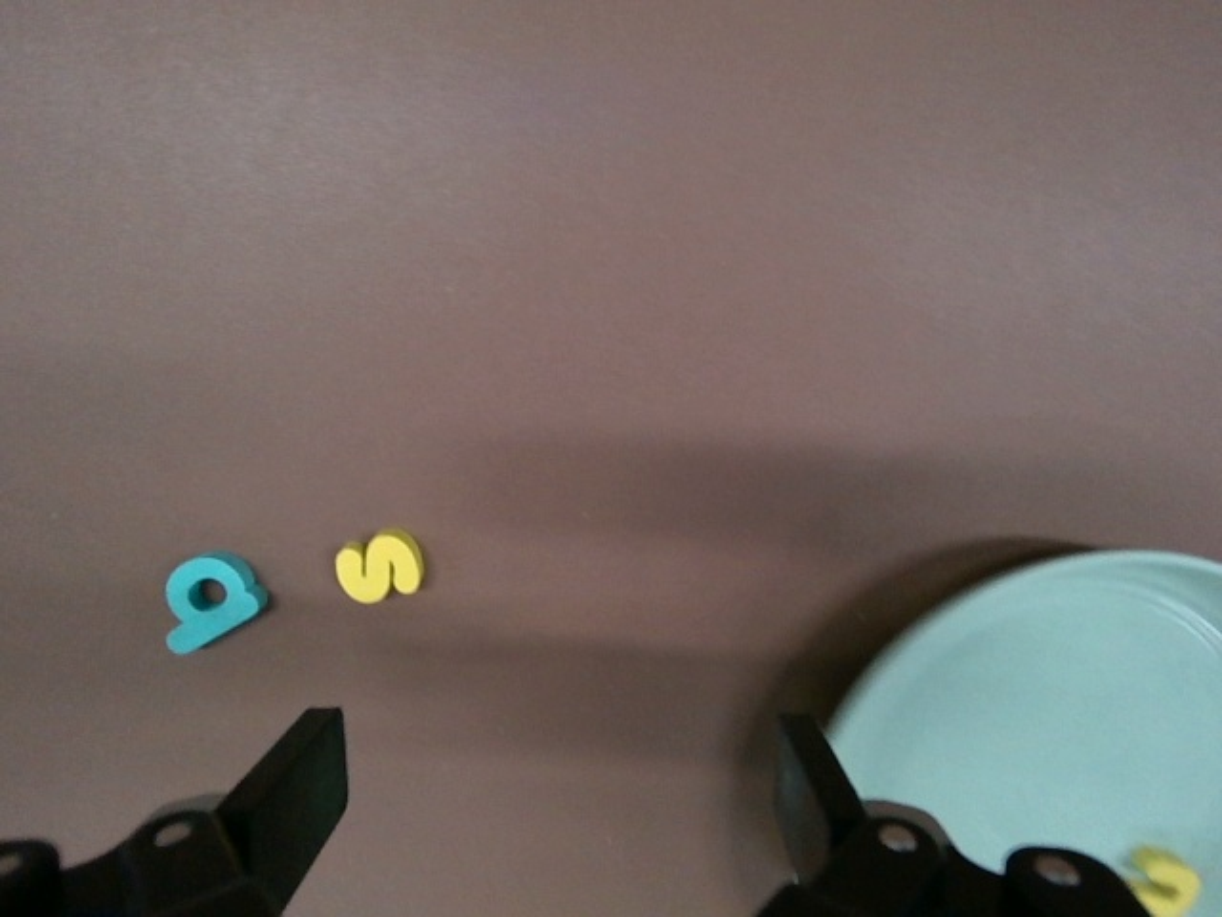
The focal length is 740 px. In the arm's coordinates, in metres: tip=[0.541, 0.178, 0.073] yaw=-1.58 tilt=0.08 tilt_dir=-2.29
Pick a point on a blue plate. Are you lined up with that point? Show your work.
Blue plate: at (1045, 711)
Going straight down, the gripper lands at: (565, 604)
Offset right in the picture ~ 0.167 m
Offset up in the picture ~ -0.045 m
Picture right, in the arm's axes = (cos(yaw), sin(yaw)) = (cos(-1.58), sin(-1.58)) = (-0.009, -1.000)
Picture up, in the arm's axes = (-sin(yaw), cos(yaw)) = (1.000, -0.009)
Move = offset right * picture right + offset up * picture up = 0.167 * (-0.009, -1.000) + (-0.045) * (1.000, -0.009) = (-0.047, -0.167) m
Goal = tip + move = (0.541, 0.178) + (-0.047, -0.167) = (0.494, 0.011) m
Distance to move = sqrt((-0.047)**2 + (-0.167)**2) = 0.173 m
Lined up (within 0.02 m)? 0.173 >= 0.02, so no
